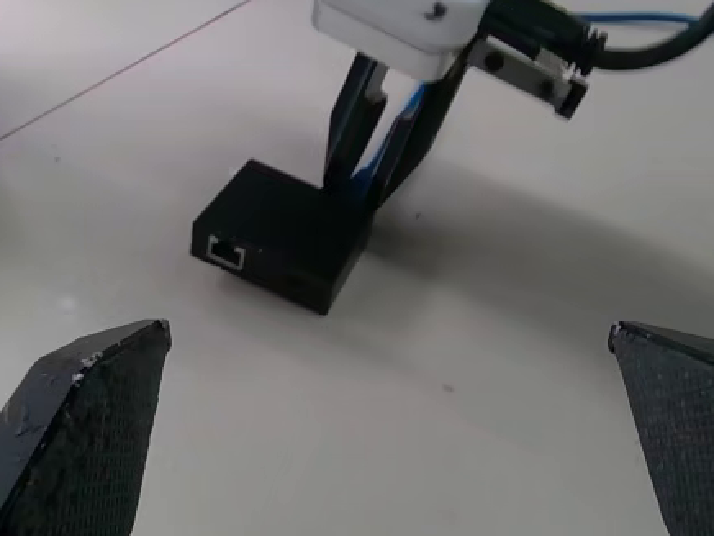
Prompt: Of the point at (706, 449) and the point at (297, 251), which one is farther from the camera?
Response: the point at (297, 251)

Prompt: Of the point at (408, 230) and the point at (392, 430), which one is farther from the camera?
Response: the point at (408, 230)

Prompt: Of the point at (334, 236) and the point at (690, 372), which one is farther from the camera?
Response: the point at (334, 236)

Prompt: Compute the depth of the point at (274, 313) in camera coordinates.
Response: 0.222 meters

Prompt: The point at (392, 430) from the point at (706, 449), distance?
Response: 0.126 meters

